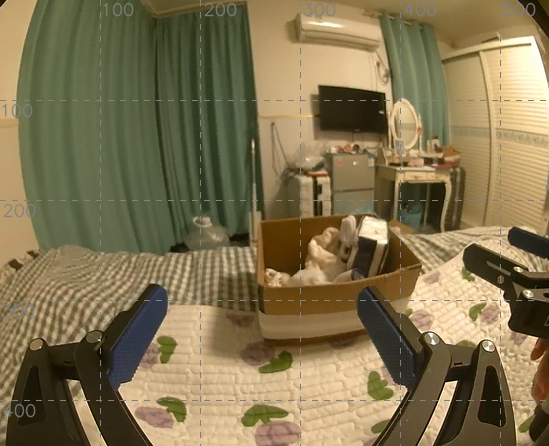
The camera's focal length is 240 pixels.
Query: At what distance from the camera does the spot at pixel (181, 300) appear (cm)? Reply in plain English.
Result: The spot at pixel (181, 300) is at a depth of 37.9 cm.
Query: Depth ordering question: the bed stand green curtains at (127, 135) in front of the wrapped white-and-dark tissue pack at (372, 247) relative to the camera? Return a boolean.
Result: False
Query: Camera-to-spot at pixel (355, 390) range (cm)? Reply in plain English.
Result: The range from the camera to the spot at pixel (355, 390) is 21.9 cm.
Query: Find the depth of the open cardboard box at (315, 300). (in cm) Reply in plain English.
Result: Looking through the camera, the open cardboard box at (315, 300) is about 25.2 cm away.
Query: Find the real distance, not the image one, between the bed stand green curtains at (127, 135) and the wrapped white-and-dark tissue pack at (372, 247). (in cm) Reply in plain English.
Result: Between the bed stand green curtains at (127, 135) and the wrapped white-and-dark tissue pack at (372, 247), the distance is 157.6 cm.
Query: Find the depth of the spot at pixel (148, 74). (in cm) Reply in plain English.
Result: Along the camera's viewing axis, the spot at pixel (148, 74) is 151.9 cm out.
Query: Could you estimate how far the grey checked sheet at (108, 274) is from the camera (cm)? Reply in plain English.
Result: Along the camera's viewing axis, the grey checked sheet at (108, 274) is 43.4 cm out.
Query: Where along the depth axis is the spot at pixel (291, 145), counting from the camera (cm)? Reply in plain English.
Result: Measured from the camera, the spot at pixel (291, 145) is 202.8 cm away.
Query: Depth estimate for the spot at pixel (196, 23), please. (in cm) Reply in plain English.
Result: The range from the camera to the spot at pixel (196, 23) is 157.8 cm.
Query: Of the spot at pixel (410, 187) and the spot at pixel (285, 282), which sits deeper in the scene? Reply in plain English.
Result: Of the spot at pixel (410, 187) and the spot at pixel (285, 282), the camera is farther from the spot at pixel (410, 187).
